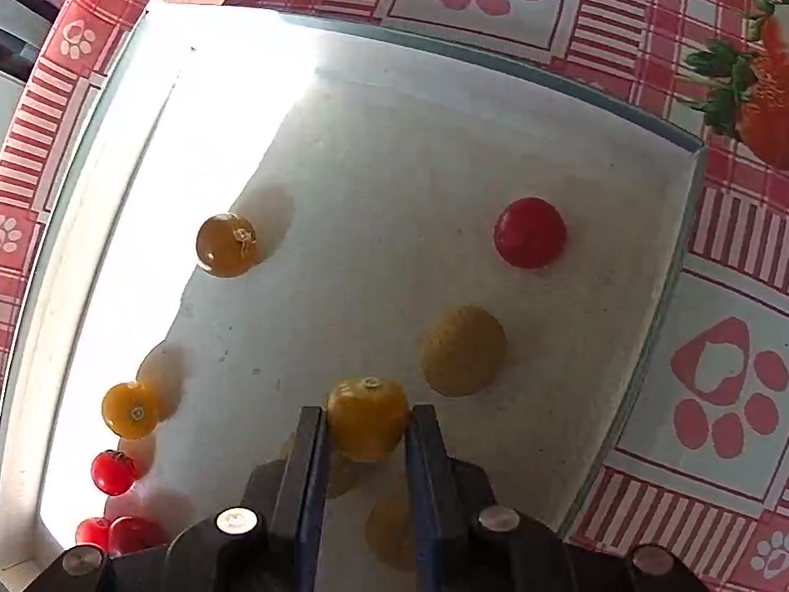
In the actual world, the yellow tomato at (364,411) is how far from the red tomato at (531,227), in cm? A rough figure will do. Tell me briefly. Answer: Roughly 7 centimetres.
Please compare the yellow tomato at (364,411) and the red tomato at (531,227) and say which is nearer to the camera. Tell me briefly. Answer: The yellow tomato is nearer.
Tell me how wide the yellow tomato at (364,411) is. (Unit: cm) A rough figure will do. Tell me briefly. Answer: 2 centimetres
